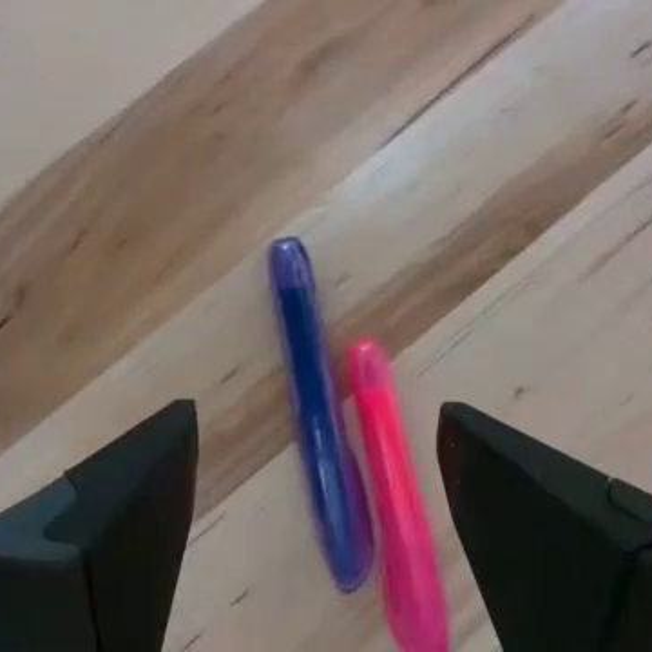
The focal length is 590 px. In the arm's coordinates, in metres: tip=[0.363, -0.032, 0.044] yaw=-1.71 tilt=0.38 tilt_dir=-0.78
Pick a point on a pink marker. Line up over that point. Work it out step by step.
Pink marker: pixel (413, 591)
Where the gripper would land: (282, 401)
Offset right in the picture ≈ 0.034 m
Offset up in the picture ≈ -0.051 m
Picture right, in the arm's axes = (cos(yaw), sin(yaw)) = (cos(-1.71), sin(-1.71)) = (-0.139, -0.990)
Picture up, in the arm's axes = (-sin(yaw), cos(yaw)) = (0.990, -0.139)
Move = offset right × picture right + offset up × picture up = 0.034 × (-0.139, -0.990) + (-0.051) × (0.990, -0.139) = (-0.055, -0.027) m
Goal = tip + move = (0.363, -0.032) + (-0.055, -0.027) = (0.308, -0.059) m
Distance to move = √((-0.055)² + (-0.027)²) = 0.061 m
Lined up to begin with (within 0.02 m)? 0.061 ≥ 0.02, so no
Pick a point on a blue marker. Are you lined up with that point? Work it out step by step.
Blue marker: pixel (330, 462)
Where the gripper would land: (282, 401)
Offset right in the picture ≈ 0.011 m
Offset up in the picture ≈ -0.015 m
Picture right, in the arm's axes = (cos(yaw), sin(yaw)) = (cos(-1.71), sin(-1.71)) = (-0.139, -0.990)
Picture up, in the arm's axes = (-sin(yaw), cos(yaw)) = (0.990, -0.139)
Move = offset right × picture right + offset up × picture up = 0.011 × (-0.139, -0.990) + (-0.015) × (0.990, -0.139) = (-0.016, -0.009) m
Goal = tip + move = (0.363, -0.032) + (-0.016, -0.009) = (0.347, -0.041) m
Distance to move = √((-0.016)² + (-0.009)²) = 0.018 m
Lined up (within 0.02 m)? 0.018 < 0.02, so yes
